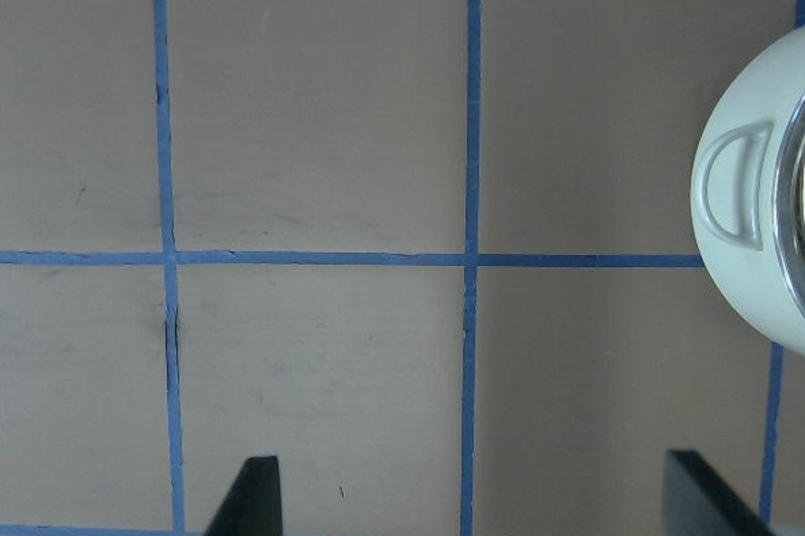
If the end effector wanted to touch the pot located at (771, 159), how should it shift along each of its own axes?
18.3 centimeters right, 8.3 centimeters up, 19.5 centimeters forward

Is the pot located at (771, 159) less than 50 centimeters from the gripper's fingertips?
yes

